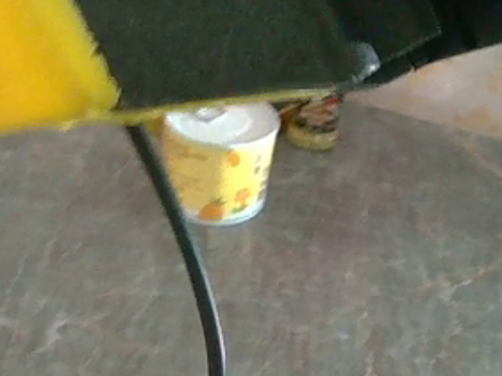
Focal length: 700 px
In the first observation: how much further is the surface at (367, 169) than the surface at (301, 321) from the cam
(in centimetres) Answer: 14.2 centimeters.
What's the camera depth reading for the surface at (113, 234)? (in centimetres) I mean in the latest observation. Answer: 45.1 centimeters.
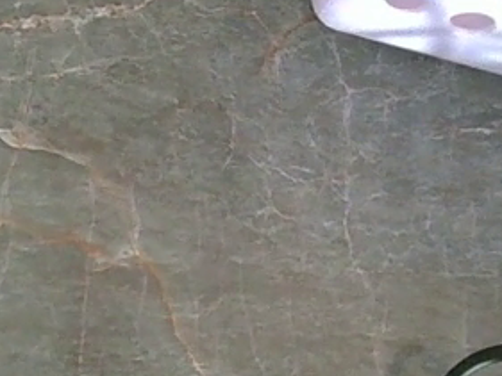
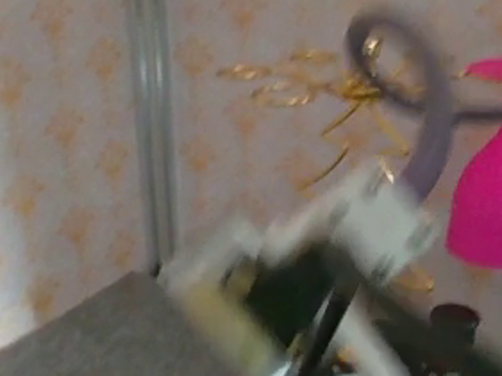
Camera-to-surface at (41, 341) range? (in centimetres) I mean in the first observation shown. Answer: 37.1 centimeters.
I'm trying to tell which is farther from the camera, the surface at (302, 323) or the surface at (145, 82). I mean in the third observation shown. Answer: The surface at (145, 82).
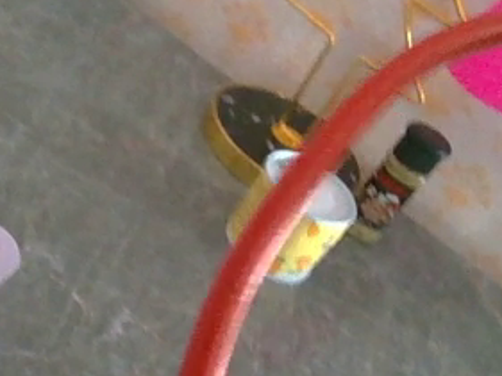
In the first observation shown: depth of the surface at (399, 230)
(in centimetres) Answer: 49.4 centimeters.
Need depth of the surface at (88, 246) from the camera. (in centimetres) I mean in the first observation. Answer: 43.8 centimeters.
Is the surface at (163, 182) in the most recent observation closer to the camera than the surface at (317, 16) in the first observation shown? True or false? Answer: False.
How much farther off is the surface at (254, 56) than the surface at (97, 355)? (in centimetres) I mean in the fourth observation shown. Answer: 39.3 centimeters.
